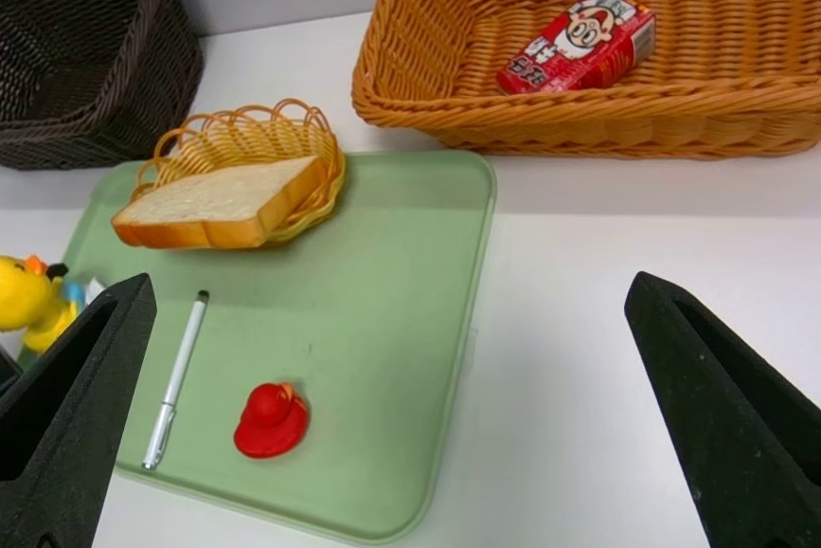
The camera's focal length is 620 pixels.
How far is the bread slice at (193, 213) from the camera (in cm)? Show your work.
True size ≈ 13.4 cm
Edges: (113, 224), (306, 198)
Size in the image = √((306 - 113)² + (224 - 198)²) = 195 px
Distance from the camera = focal length × true size / size in the image = 620 × 13.4 / 195 = 42.6 cm
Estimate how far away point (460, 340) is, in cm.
37.8
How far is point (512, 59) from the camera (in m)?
0.441
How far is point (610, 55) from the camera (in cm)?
37.1
